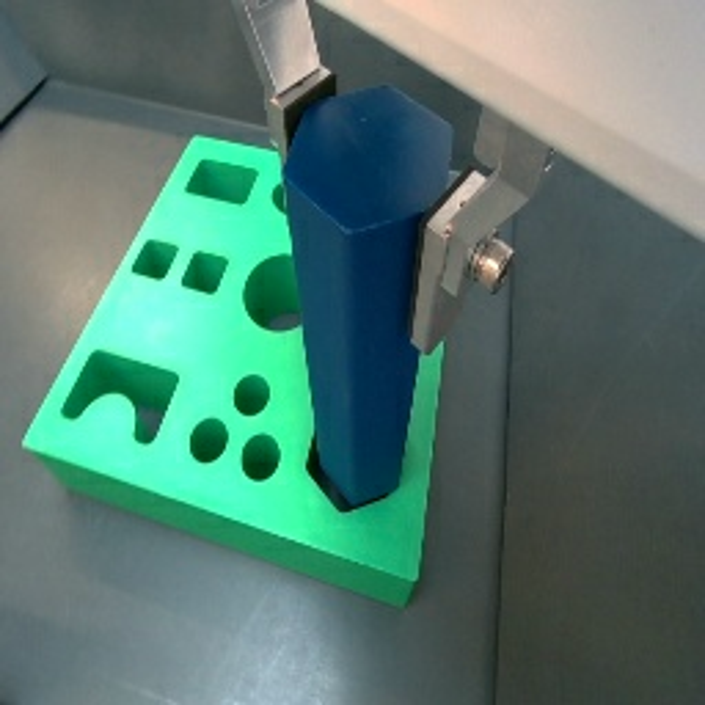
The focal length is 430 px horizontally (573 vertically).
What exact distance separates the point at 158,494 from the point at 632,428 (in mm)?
262

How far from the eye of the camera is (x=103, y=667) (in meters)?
0.24

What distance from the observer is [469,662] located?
244 mm

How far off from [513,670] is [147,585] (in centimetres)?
21.4

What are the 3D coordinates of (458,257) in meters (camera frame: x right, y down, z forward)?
(0.028, -0.017, 0.105)

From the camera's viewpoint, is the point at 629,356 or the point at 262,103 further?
the point at 262,103

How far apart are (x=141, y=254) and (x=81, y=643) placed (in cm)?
19.2

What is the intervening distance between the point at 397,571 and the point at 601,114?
18.8 cm

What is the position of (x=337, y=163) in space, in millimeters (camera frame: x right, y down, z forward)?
(-2, -39, 119)

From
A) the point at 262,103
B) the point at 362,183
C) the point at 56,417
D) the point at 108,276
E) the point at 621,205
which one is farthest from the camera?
the point at 262,103

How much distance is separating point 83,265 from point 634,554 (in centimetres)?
42.7

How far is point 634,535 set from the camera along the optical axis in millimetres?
212

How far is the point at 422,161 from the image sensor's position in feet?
0.39

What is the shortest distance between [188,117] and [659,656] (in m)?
0.51

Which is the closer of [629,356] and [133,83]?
[629,356]

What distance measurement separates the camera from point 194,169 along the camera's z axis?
35.6 cm

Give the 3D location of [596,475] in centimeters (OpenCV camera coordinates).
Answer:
(14.2, 5.2, 24.0)

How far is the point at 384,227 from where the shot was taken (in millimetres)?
109

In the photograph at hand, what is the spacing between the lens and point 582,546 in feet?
0.75

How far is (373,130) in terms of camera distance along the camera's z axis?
0.12m

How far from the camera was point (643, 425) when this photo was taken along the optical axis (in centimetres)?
23.1

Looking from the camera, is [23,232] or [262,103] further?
[262,103]

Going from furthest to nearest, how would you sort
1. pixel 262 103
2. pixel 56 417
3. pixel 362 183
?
1. pixel 262 103
2. pixel 56 417
3. pixel 362 183
